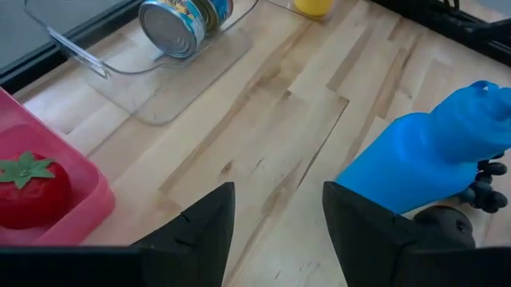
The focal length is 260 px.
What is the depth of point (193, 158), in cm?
31.4
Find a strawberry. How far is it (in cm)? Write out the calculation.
Position in the image: (29, 179)
Edge pixels: (35, 154), (35, 226)
Apparent size = 226 - 154 = 72 px
Real size ≈ 6.6 cm
Depth = focal length * real size / apparent size = 260 * 6.6 / 72 = 23.8 cm
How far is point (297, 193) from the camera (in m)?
0.310
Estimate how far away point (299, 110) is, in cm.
37.0
